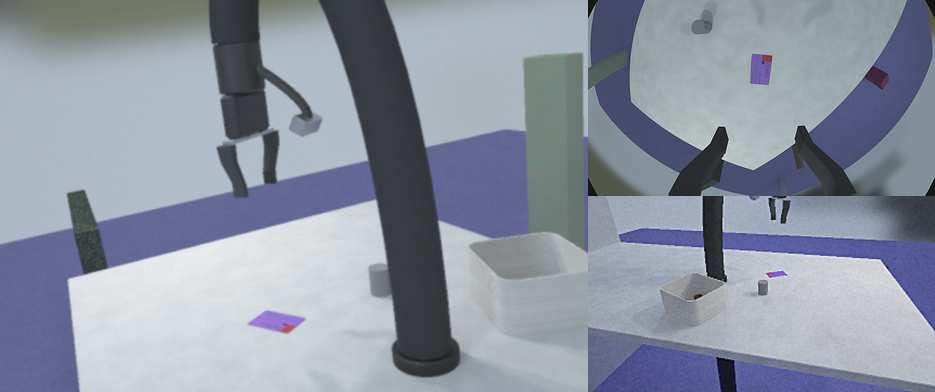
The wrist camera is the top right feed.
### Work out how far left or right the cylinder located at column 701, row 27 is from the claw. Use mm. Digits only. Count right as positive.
-133

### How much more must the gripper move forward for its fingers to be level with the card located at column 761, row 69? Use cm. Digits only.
22.5

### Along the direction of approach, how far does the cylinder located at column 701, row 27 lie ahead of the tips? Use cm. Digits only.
17.5

